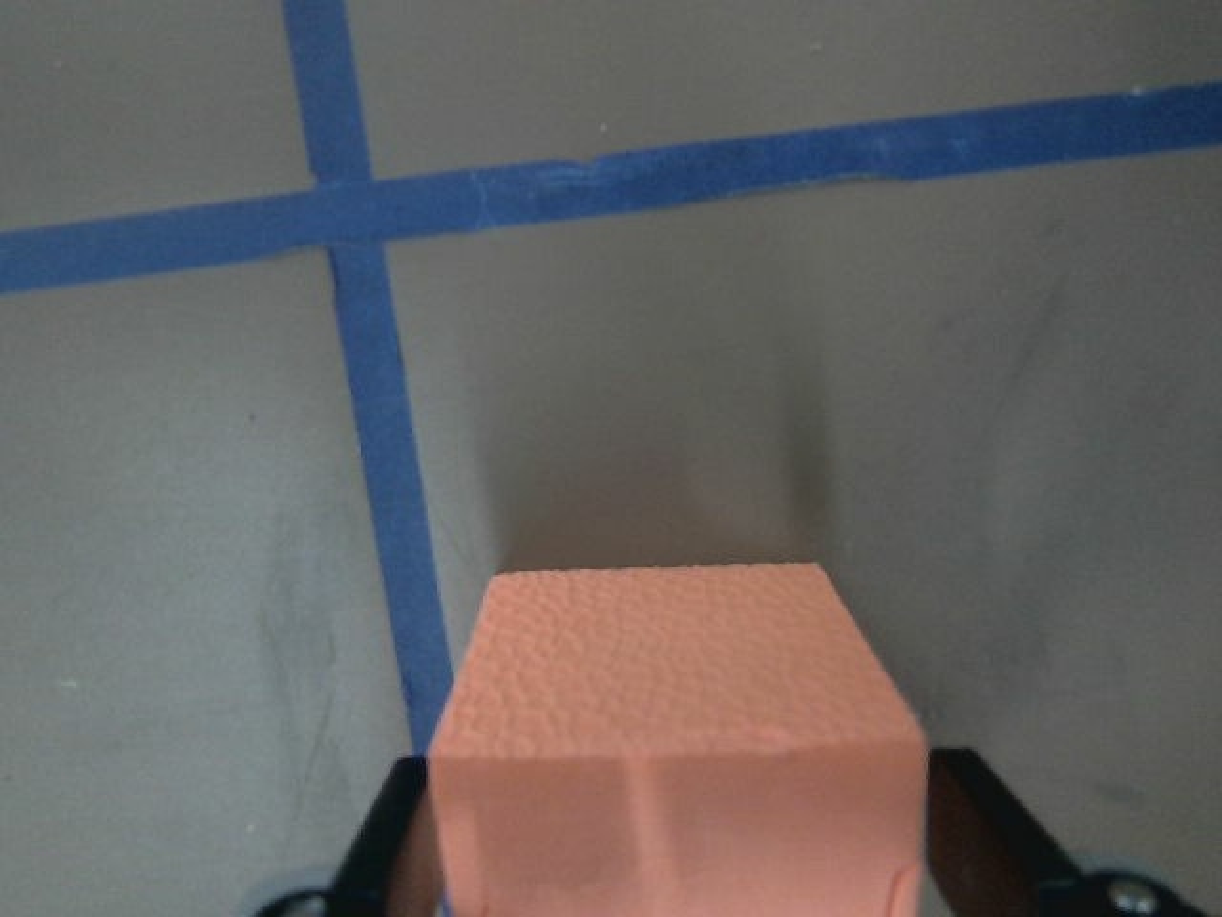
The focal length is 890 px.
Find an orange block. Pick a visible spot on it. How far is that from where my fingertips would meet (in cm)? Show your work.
Where the fingertips would meet: at (681, 780), depth ≈ 16.0 cm
Orange block: at (669, 744), depth ≈ 10.8 cm
Forward = object depth - fingertip depth = 10.8 - 16.0 = -5.2 cm
Right of the fingertips ≈ -0.5 cm
Down from the fingertips ≈ -2.3 cm
Total distance = sqrt(forward^2 + right^2 + down^2) = sqrt((-5.2)^2 + (-0.5)^2 + (-2.3)^2) = 5.7 cm
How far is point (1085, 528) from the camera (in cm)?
16.0
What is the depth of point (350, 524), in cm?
16.2
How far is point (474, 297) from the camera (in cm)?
15.2
